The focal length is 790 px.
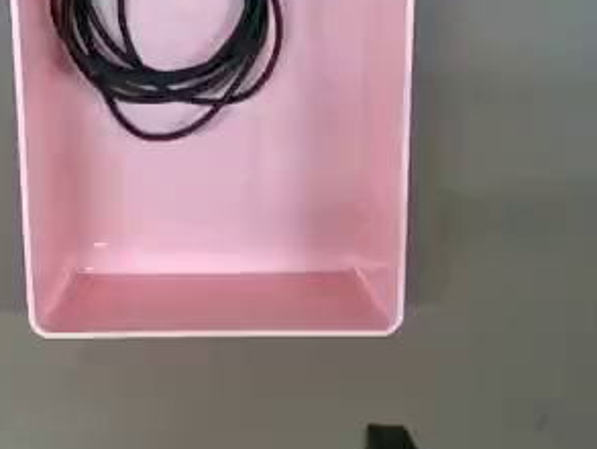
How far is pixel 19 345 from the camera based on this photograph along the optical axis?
604mm

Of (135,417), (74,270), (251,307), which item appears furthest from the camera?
(135,417)

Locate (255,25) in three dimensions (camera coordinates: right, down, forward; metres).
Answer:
(-0.030, -0.139, 0.549)

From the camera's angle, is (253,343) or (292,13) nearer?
(292,13)

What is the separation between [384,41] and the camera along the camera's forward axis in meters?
0.525

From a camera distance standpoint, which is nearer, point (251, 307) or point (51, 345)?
point (251, 307)

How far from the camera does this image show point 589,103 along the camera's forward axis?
0.610m

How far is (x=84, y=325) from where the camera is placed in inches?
20.23

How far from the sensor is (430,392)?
0.657 metres

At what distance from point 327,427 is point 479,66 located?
304mm

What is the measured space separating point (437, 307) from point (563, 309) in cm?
9.8

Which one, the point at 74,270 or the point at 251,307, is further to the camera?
the point at 74,270

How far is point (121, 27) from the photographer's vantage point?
0.547 metres

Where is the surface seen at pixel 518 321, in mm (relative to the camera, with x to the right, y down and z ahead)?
(168, 74, 650)

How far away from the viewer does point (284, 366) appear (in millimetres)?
636

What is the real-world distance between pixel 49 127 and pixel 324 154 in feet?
0.662

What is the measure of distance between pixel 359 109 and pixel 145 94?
157mm

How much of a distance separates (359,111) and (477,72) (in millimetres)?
89

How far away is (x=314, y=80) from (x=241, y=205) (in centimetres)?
10.7

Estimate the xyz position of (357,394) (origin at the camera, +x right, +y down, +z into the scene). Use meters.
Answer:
(0.045, 0.134, 0.650)

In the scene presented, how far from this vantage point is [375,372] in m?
0.647

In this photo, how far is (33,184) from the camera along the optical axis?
0.494 metres

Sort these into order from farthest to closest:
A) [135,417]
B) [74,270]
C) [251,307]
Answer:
[135,417] → [74,270] → [251,307]
